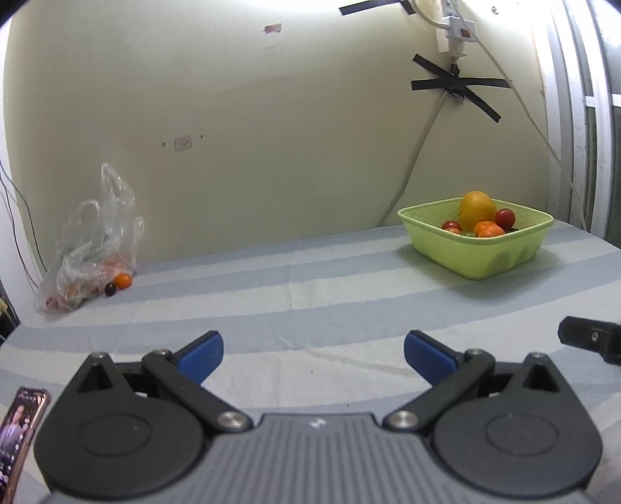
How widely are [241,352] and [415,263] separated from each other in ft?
0.74

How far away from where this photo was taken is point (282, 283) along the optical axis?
34.8 centimetres

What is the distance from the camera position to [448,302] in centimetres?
25.4

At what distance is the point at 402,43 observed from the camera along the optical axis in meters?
0.37

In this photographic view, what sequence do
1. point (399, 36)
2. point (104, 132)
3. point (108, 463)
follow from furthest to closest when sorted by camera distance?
point (104, 132), point (399, 36), point (108, 463)

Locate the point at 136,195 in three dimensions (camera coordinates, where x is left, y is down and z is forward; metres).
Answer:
(0.348, -0.139, 0.468)

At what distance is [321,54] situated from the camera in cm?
38.3

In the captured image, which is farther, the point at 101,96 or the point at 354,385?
the point at 101,96

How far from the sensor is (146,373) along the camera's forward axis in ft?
0.26

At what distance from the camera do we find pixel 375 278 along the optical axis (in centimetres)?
32.4

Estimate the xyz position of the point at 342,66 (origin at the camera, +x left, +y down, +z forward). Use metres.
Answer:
(-0.042, -0.331, 0.393)

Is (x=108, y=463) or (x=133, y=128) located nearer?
(x=108, y=463)

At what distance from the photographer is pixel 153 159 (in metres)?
0.44

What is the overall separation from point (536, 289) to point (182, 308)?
15.96 inches

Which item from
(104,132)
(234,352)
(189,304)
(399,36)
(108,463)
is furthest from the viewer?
(104,132)

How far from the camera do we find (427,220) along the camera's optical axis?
15.56 inches

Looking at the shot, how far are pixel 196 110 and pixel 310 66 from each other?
8.15 inches

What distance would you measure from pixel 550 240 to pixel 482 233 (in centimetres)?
17.9

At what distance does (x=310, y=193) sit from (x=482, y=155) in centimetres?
34.0

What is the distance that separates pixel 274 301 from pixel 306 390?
0.14 m

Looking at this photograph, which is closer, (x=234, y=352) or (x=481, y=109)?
(x=234, y=352)

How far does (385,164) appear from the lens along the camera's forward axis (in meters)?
0.47

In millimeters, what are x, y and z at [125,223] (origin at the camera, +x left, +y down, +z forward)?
(361, -82, 454)
